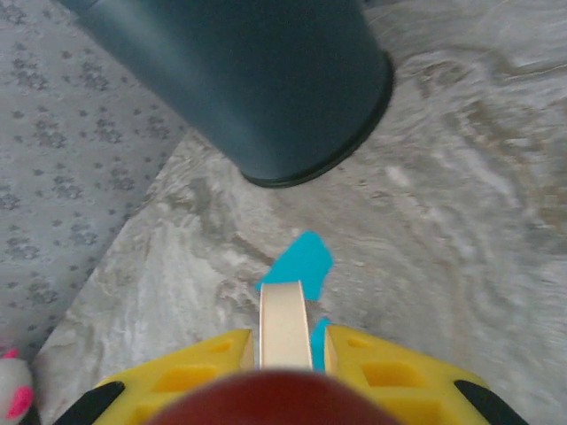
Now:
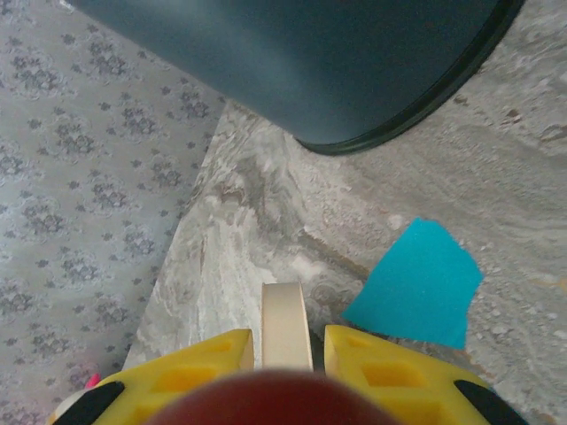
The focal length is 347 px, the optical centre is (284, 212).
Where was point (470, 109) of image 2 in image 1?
[344, 174]
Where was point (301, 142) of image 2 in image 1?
[244, 174]
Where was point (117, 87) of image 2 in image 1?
[97, 100]
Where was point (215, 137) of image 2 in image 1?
[172, 157]
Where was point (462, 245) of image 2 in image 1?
[326, 247]
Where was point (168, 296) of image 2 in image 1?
[108, 280]
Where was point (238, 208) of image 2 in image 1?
[187, 214]
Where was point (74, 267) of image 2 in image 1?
[18, 245]
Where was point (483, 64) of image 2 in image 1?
[354, 151]
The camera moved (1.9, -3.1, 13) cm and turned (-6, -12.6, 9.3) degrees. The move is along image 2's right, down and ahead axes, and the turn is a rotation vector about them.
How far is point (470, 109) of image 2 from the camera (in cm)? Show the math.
Same point in image 1: (344, 174)
Lens distortion: small
Corrected for the turn = (344, 174) rotated by (6, 12.6, -9.3) degrees = (418, 116)
Shift in x = 418 - 470 = -52 px
Pixels from centre = 418 - 284 = 134 px
Depth = (focal length * move right - pixels from centre * move ahead) / shift = (347 * 1.9 - 134 * 13) / (-52) = (659.3 - 1742) / (-52) = -1082.7 / (-52) = 20.8 cm
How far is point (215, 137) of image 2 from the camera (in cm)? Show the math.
Same point in image 1: (172, 157)
Lens distortion: small
Corrected for the turn = (172, 157) rotated by (6, 12.6, -9.3) degrees = (240, 135)
Shift in x = 240 - 215 = 25 px
Pixels from centre = 240 - 284 = -44 px
Depth = (focal length * move right - pixels from centre * move ahead) / shift = (347 * 1.9 - (-44) * 13) / 25 = (659.3 - (-572)) / 25 = 1231.3 / 25 = 49.3 cm
